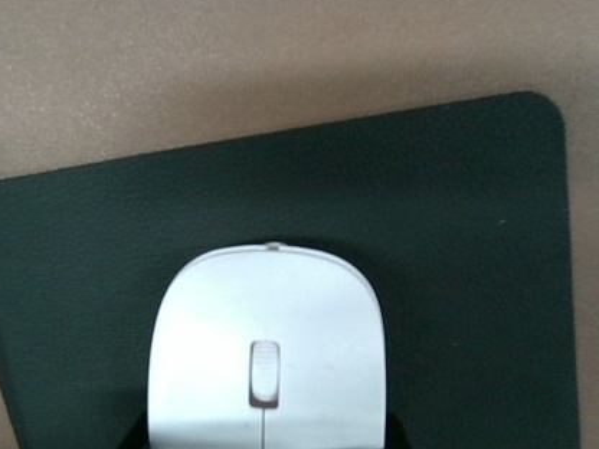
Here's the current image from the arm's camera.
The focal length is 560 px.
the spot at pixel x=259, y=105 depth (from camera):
14.4 cm
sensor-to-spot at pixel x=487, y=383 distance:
15.8 cm
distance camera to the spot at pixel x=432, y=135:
14.5 cm
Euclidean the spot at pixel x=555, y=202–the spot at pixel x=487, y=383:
5.4 cm
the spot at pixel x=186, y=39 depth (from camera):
14.0 cm
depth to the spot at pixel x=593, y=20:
14.1 cm
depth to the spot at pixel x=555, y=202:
14.8 cm
